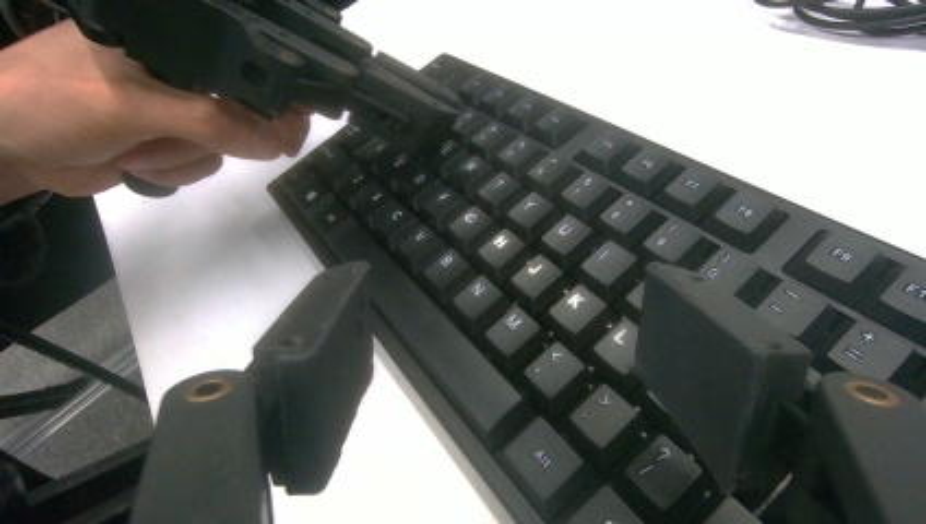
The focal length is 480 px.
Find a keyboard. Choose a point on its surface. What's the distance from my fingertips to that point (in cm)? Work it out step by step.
Where the fingertips would meet: pixel (499, 298), depth ≈ 11.2 cm
Keyboard: pixel (509, 228), depth ≈ 18.1 cm
Ahead = object depth - fingertip depth = 18.1 - 11.2 = 6.9 cm
Right of the fingertips ≈ 1.0 cm
Down from the fingertips ≈ -2.2 cm
Total distance = √(ahead² + right² + down²) = √(6.9² + 1.0² + (-2.2)²) = 7.3 cm
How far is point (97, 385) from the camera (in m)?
1.12
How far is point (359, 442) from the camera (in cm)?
16.2
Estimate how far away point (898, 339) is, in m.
0.12
